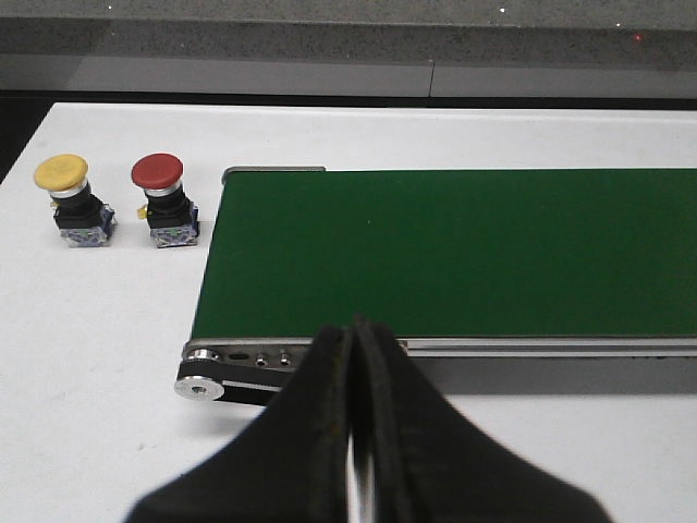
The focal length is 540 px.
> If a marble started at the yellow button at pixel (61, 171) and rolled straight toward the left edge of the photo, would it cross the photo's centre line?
no
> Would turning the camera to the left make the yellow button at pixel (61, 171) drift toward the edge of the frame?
no
